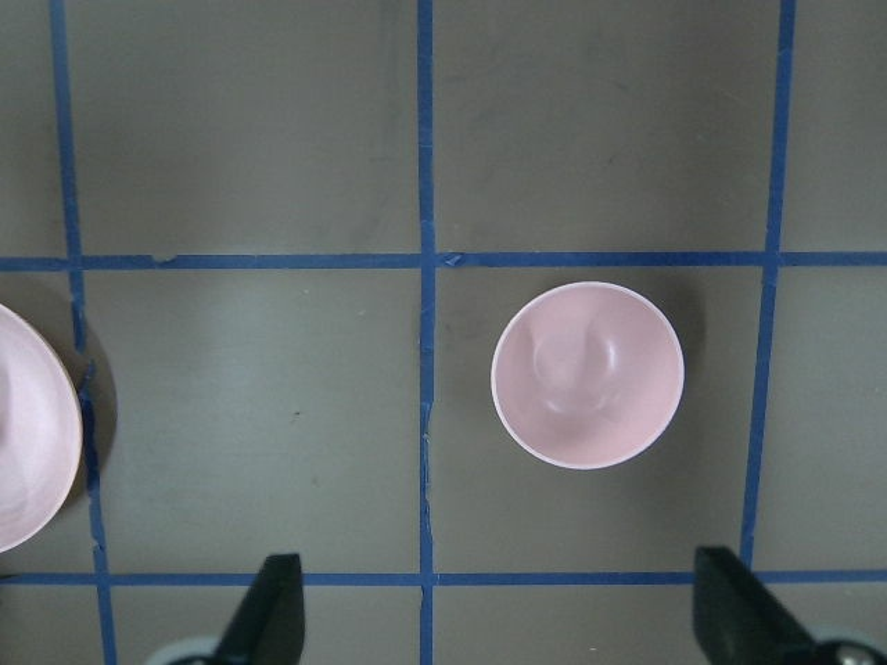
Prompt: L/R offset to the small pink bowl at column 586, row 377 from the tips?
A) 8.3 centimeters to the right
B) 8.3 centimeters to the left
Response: A) 8.3 centimeters to the right

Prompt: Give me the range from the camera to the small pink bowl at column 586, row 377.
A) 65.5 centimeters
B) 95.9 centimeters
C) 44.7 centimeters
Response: C) 44.7 centimeters

